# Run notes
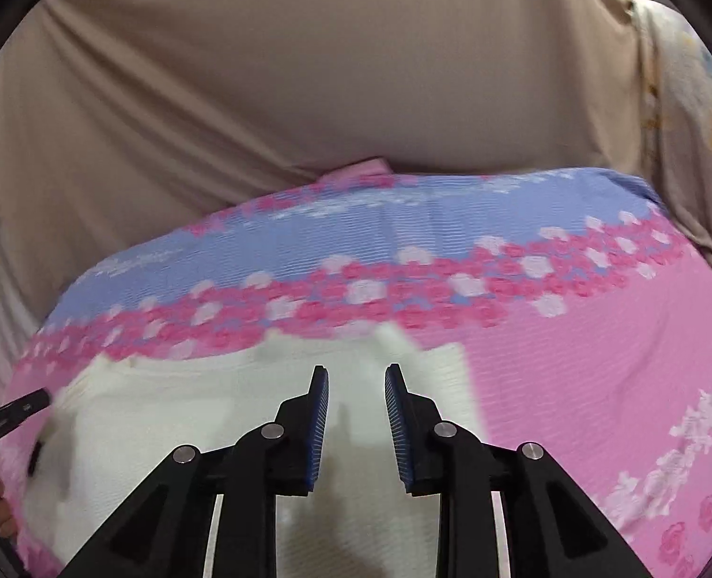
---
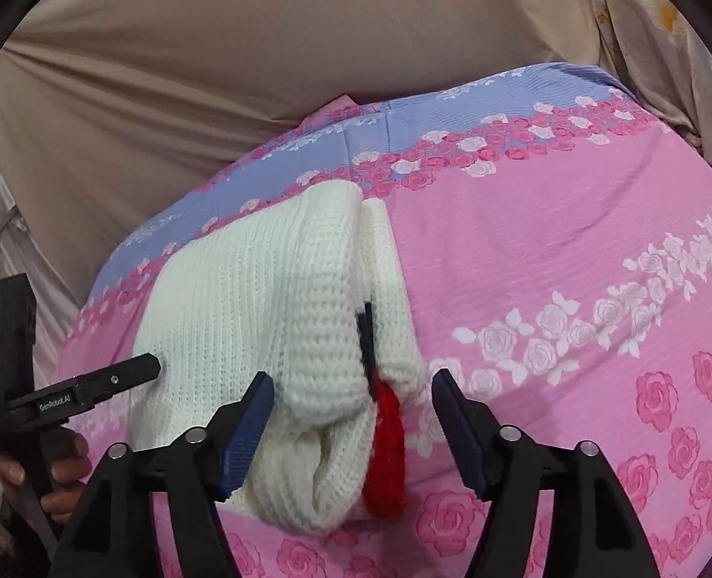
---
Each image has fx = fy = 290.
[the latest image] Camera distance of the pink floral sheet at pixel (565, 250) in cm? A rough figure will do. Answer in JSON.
{"answer_cm": 18}
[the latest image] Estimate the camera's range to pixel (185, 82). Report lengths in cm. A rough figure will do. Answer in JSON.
{"answer_cm": 42}
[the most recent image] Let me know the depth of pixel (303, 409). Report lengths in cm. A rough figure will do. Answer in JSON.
{"answer_cm": 11}
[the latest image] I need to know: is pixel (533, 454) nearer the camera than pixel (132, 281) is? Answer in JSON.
{"answer": true}
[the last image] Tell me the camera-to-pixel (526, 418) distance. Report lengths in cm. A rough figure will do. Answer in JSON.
{"answer_cm": 13}
